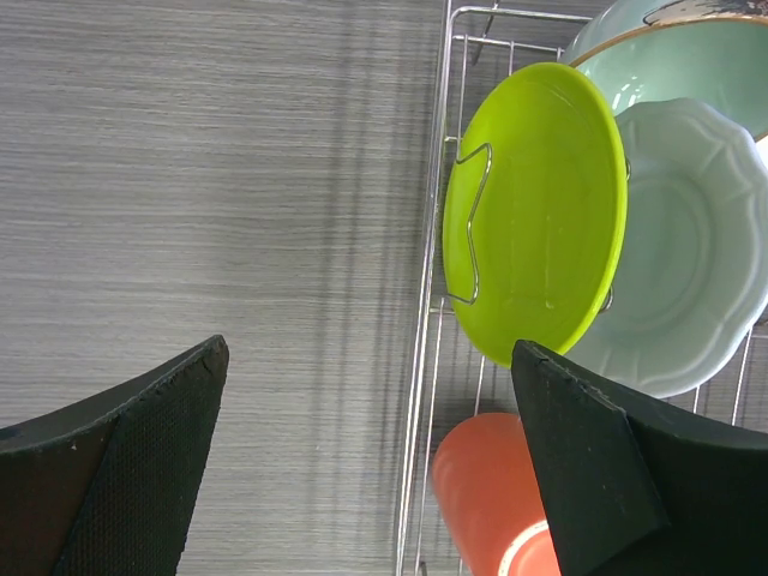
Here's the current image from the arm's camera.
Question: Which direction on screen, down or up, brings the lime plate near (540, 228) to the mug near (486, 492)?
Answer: down

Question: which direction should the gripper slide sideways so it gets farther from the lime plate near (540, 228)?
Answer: left

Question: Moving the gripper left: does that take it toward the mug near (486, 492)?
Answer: nope

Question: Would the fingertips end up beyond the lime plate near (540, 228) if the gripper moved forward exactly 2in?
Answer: nope

